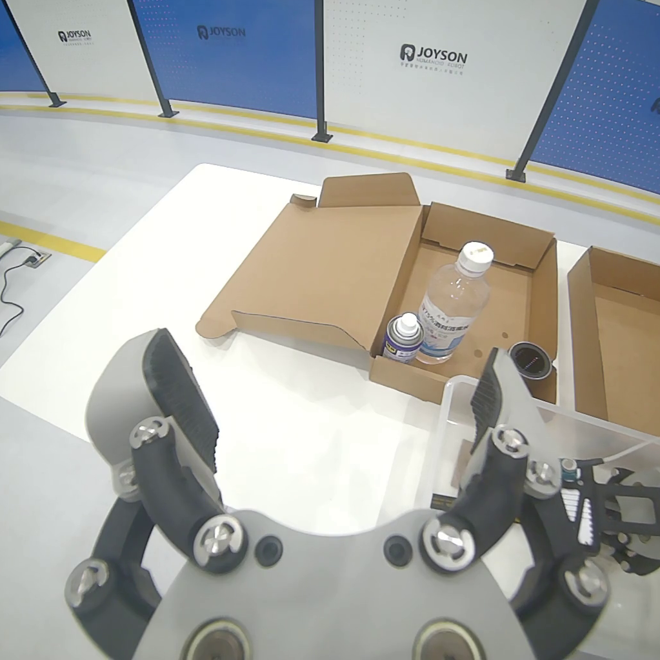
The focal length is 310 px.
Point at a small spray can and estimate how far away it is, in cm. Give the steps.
Position in the image: (404, 334)
Opposite edges: (385, 332), (421, 341)
Size in pixels = √((421 - 385)² + (341 - 332)²) = 37 px
Real size ≈ 4.1 cm
Depth = focal length · real size / size in pixels = 310 · 4.1 / 37 = 34.4 cm
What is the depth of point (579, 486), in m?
0.228
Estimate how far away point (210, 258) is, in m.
0.545
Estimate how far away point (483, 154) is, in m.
2.144
